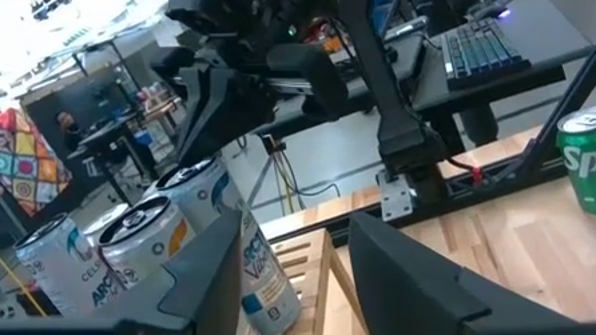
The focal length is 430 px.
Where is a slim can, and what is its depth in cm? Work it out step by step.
Location: (144, 236)
Edges: (108, 264), (181, 212)
Apparent size = sqrt((181 - 108)^2 + (264 - 212)^2) = 90 px
Physical size ≈ 5.5 cm
Depth = focal length * physical size / apparent size = 430 * 5.5 / 90 = 26.3 cm
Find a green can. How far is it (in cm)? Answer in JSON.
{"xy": [593, 143], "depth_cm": 48.6}
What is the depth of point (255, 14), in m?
0.33
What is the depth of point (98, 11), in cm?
502.0
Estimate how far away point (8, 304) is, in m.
3.66
